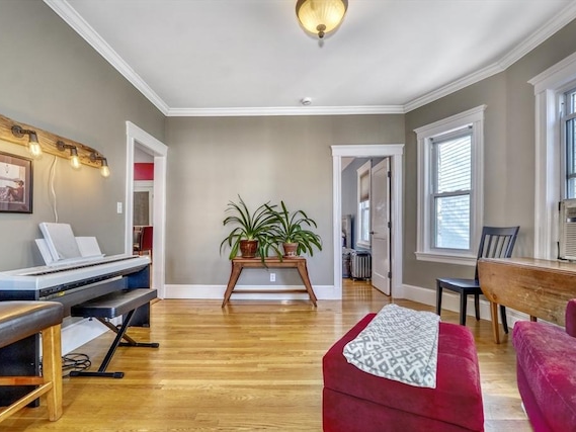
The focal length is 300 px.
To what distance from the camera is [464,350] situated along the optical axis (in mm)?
1327

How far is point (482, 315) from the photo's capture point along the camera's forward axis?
3092mm

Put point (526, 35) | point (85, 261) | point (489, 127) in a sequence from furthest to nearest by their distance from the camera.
point (489, 127) → point (526, 35) → point (85, 261)

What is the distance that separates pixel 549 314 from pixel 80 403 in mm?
2721

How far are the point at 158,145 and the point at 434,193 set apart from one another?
11.3ft

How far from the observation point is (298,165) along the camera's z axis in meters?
3.96

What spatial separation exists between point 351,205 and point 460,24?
15.5ft

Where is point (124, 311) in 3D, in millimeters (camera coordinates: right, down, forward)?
(-1037, 601, 1833)

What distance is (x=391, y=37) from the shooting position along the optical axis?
247 centimetres

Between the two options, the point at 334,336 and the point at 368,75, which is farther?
the point at 368,75

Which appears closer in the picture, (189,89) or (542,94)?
(542,94)

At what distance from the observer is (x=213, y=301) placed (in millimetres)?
3716

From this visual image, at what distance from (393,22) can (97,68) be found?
244 centimetres

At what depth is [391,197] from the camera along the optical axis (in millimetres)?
4063

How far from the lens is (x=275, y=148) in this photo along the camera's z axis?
3.95 m

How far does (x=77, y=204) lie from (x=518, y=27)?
12.3 feet

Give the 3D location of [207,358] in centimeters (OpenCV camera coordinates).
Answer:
(-59, 103, 212)

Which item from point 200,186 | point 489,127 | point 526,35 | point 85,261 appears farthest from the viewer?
point 200,186

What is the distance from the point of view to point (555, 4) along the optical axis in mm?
2195

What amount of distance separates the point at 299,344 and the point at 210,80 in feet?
8.99

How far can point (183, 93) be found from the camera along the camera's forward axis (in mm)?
3429

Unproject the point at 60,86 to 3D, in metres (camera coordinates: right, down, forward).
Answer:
(-1.64, -0.93, 2.07)

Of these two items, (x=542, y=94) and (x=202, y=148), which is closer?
(x=542, y=94)
